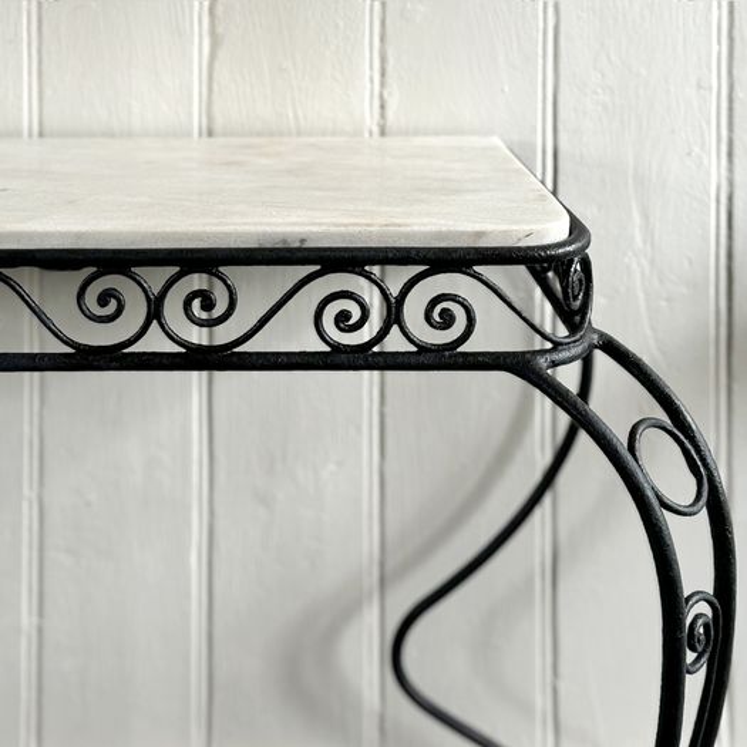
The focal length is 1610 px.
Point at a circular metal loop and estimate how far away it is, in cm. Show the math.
Pixel: (687, 460)
Endpoints: (643, 419), (699, 512)
Span in the image = sqrt((699 - 643)**2 + (512 - 419)**2) = 109 px
Real span ~ 7.4 cm
Distance = focal length * real span / span in the image = 1610 * 7.4 / 109 = 109.3 cm
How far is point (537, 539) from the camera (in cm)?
145.4
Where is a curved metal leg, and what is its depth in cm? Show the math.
Pixel: (660, 542)
Endpoints: (615, 340), (655, 744)
Span in the image = sqrt((655 - 615)**2 + (744 - 340)**2) = 406 px
Real span ~ 27.7 cm
Distance = focal length * real span / span in the image = 1610 * 27.7 / 406 = 109.8 cm
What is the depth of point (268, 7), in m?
1.404
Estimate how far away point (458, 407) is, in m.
1.448
